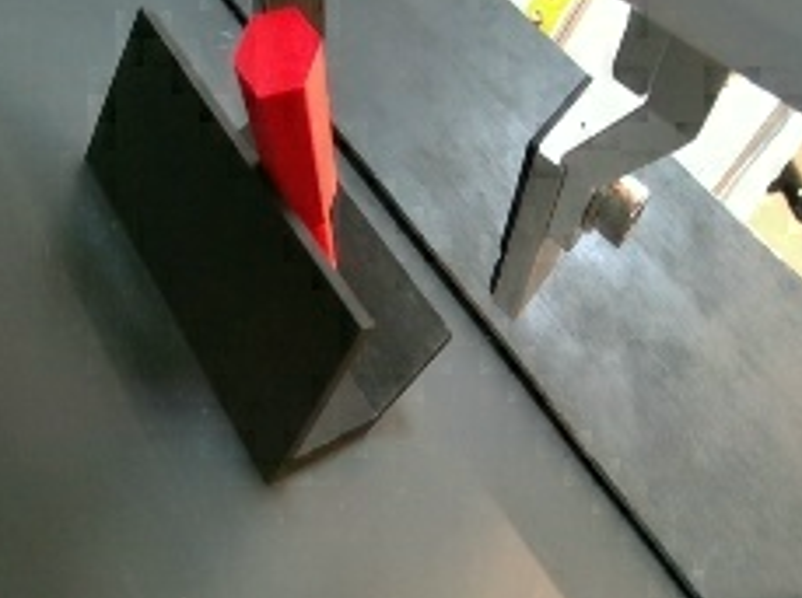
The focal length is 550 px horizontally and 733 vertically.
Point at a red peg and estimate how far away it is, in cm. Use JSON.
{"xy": [278, 61], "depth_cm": 13.7}
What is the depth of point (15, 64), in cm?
21.3
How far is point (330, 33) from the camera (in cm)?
46.5
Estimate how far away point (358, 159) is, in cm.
41.5
